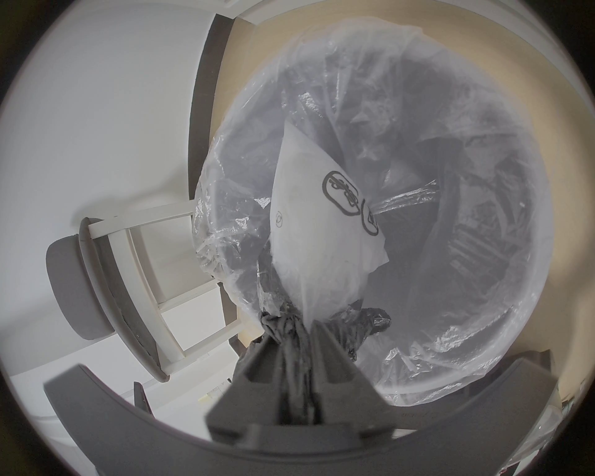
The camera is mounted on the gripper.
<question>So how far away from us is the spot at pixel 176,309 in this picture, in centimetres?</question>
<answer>Looks like 56.8 centimetres.</answer>
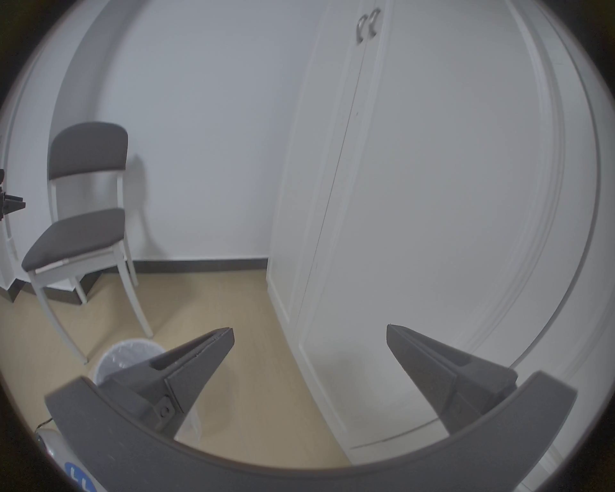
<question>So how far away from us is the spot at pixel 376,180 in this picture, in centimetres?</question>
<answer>Looks like 24.6 centimetres.</answer>
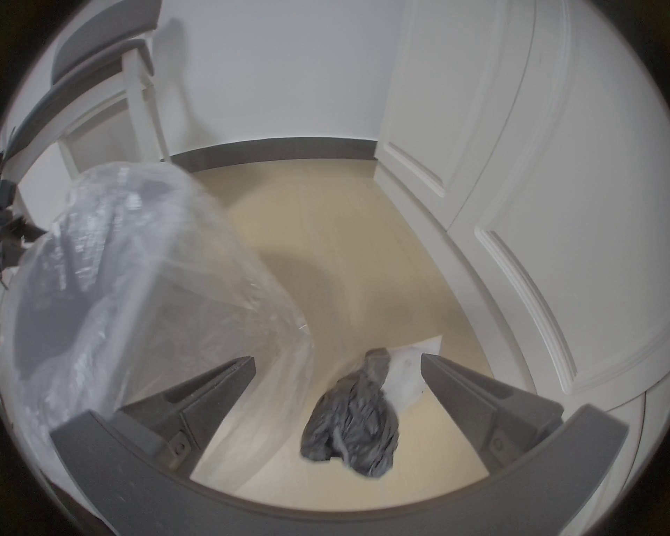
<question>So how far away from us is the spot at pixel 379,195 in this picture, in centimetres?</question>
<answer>Looks like 55.7 centimetres.</answer>
